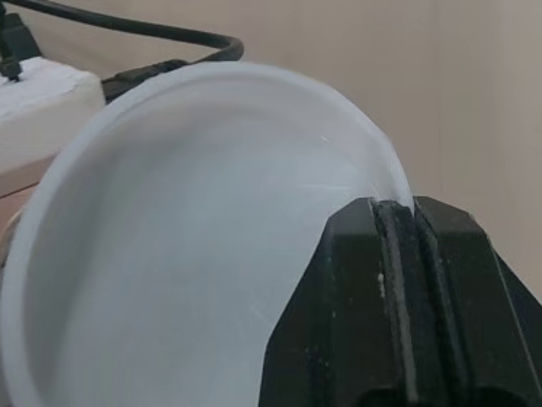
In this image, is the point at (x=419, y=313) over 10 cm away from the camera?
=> nope
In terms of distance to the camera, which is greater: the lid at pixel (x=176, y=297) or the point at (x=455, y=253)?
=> the lid at pixel (x=176, y=297)
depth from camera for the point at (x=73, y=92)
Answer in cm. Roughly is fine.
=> 14 cm
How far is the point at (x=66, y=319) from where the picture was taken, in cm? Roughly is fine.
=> 10 cm
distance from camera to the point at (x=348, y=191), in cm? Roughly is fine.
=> 11 cm
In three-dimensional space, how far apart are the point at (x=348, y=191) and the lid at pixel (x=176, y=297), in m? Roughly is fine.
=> 0.04 m
